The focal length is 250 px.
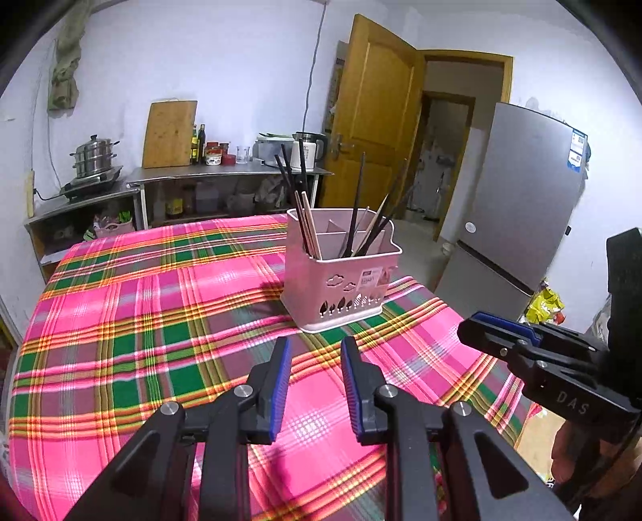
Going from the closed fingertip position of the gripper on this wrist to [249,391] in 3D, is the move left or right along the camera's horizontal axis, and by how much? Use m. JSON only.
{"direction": "left", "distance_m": 0.024}

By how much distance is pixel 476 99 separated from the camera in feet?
6.229

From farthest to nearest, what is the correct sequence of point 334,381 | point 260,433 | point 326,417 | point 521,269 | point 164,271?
point 521,269
point 164,271
point 334,381
point 326,417
point 260,433

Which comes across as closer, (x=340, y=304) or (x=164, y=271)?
(x=340, y=304)

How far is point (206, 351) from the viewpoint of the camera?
27.2 centimetres

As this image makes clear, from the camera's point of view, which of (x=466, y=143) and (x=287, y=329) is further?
(x=466, y=143)

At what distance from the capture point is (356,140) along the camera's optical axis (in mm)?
1509

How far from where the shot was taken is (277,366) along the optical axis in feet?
0.321

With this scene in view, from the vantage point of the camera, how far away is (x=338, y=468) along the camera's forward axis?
0.182 meters

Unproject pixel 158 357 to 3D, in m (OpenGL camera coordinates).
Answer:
(-0.196, -0.094, -0.245)

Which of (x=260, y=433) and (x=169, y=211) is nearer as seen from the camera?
(x=260, y=433)

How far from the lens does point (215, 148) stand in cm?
133.9

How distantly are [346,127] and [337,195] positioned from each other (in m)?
0.503

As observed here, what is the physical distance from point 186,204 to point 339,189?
3.457 feet

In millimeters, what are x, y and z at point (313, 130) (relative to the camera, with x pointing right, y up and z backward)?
(-36, 1179, -1687)

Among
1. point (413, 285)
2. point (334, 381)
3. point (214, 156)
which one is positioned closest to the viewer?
point (334, 381)

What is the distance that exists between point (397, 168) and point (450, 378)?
6.534 ft

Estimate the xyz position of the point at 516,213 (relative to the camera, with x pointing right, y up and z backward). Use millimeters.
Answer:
(875, 296, -798)

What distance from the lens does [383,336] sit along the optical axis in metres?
0.346

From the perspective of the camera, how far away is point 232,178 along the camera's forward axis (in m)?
1.480

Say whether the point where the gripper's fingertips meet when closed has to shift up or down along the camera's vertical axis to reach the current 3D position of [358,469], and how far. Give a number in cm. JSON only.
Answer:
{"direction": "down", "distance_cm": 14.5}

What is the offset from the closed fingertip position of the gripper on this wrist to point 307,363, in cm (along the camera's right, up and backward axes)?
(-1.3, -6.5, -15.5)

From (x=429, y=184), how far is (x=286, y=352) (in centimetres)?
422.1

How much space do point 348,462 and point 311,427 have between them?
5.3 cm

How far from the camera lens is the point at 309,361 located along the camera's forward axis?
289 mm

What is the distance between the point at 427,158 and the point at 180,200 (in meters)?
3.521

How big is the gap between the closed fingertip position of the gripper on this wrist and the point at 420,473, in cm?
9.2
